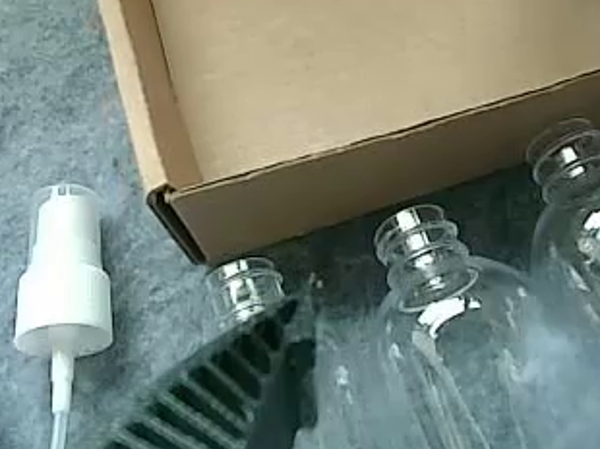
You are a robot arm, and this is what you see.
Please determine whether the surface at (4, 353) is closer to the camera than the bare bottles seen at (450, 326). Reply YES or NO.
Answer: NO
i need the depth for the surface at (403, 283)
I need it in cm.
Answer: about 19.7 cm
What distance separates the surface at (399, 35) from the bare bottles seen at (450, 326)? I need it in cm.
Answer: about 9.4 cm
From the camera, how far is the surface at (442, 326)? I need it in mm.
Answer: about 194 mm
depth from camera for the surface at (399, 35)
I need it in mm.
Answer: about 246 mm
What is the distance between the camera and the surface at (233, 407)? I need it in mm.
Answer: about 109 mm
